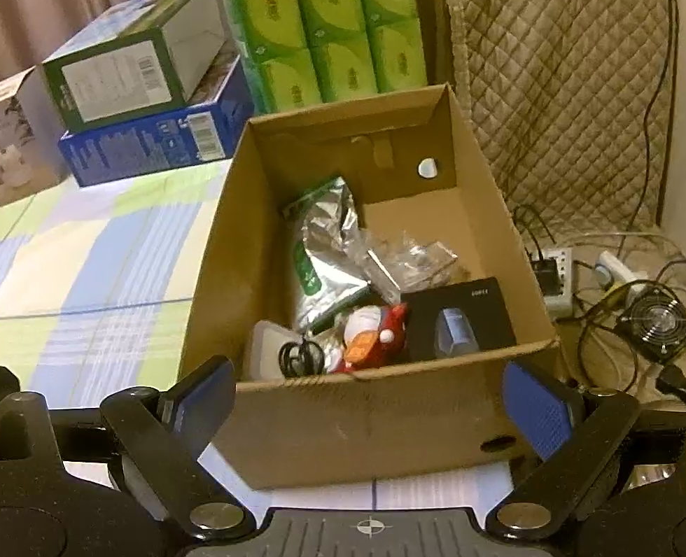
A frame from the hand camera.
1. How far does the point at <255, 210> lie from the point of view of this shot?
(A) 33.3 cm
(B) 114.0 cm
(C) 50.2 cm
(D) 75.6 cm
C
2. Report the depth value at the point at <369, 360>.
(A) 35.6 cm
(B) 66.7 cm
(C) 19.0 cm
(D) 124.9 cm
A
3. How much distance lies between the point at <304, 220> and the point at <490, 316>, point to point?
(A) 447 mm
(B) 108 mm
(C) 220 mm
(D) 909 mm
C
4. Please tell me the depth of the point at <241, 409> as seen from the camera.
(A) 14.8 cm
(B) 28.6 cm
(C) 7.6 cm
B
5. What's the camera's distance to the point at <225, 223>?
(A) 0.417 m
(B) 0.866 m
A
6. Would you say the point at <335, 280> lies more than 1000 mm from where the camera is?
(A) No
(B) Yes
A
